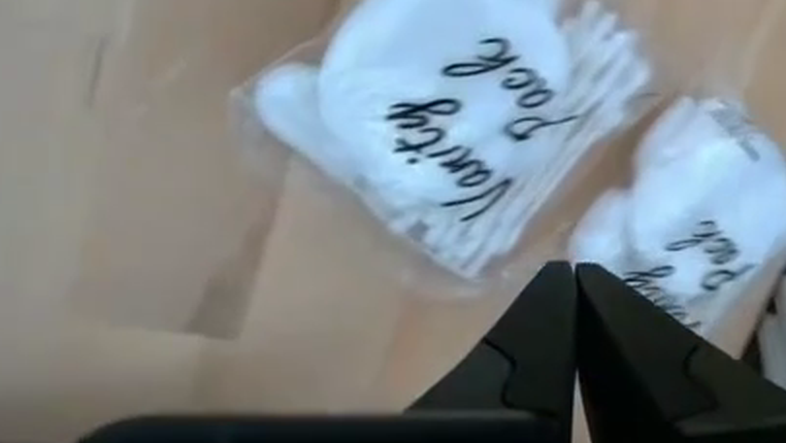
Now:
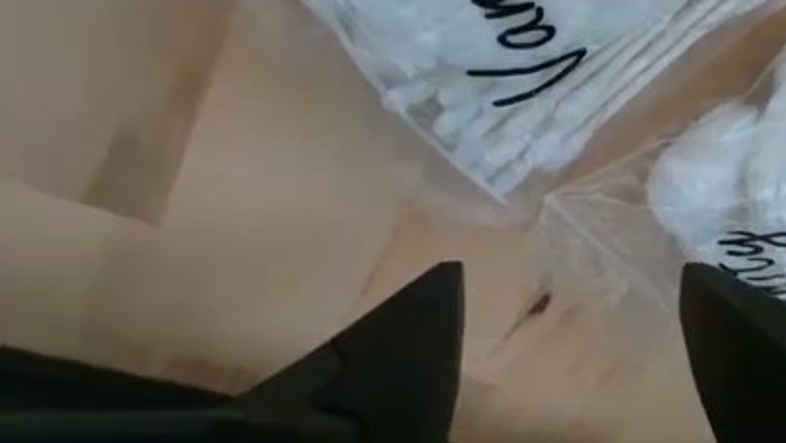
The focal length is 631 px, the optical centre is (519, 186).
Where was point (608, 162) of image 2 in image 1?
[539, 241]
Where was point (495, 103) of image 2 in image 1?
[461, 219]
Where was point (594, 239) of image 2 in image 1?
hidden
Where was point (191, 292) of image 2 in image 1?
[261, 386]
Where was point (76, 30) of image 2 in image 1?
[181, 217]
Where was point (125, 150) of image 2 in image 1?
[212, 291]
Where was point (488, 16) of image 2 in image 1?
[450, 172]
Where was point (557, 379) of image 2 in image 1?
hidden
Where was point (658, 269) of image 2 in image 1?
hidden
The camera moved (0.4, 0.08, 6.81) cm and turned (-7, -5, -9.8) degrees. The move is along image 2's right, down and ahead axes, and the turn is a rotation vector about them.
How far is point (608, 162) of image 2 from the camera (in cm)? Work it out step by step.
Match in image 1: (539, 241)
Lens distortion: small
Corrected for the turn = (539, 241) rotated by (7, 5, 9.8) degrees = (591, 172)
Parallax in x = 591 - 608 = -17 px
Pixels from centre = 591 - 519 = 72 px
Depth = (focal length · move right - pixels from centre · move ahead) / parallax = (631 · 0.4 - 72 · 6.81) / (-17) = (252.4 - 490.32) / (-17) = -237.92 / (-17) = 14.0 cm
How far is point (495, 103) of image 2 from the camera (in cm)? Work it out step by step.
Match in image 1: (461, 219)
Lens distortion: small
Corrected for the turn = (461, 219) rotated by (7, 5, 9.8) degrees = (518, 137)
Parallax in y = 137 - 103 = 34 px
Pixels from centre = 137 - 186 = -49 px
Depth = (focal length · move down - pixels from centre · move ahead) / parallax = (631 · 0.08 - (-49) · 6.81) / 34 = (50.48 - (-333.69)) / 34 = 384.17 / 34 = 11.3 cm
